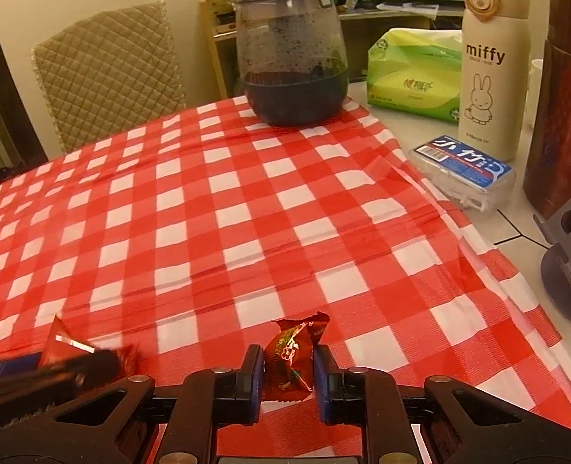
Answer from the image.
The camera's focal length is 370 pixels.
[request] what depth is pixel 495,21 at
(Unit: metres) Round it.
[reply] 0.24 metres.
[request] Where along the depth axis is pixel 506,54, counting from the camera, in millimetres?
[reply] 256 millimetres.
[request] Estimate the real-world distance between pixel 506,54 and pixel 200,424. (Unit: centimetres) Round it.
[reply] 34 centimetres.
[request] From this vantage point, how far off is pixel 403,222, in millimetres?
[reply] 265 millimetres.
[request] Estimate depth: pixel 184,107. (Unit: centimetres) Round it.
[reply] 105 centimetres.
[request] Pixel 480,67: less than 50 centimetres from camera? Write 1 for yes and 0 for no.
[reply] 1
